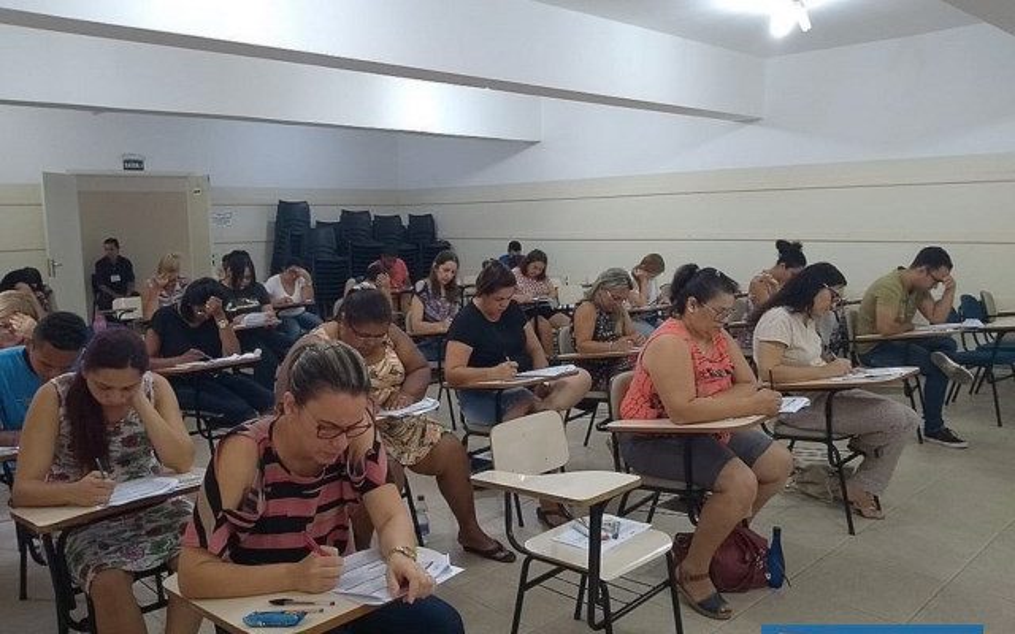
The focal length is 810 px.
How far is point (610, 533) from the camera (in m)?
2.64
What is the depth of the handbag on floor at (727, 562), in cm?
303.7
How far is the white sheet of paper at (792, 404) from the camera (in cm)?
331.2
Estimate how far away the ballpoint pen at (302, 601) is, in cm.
155.2
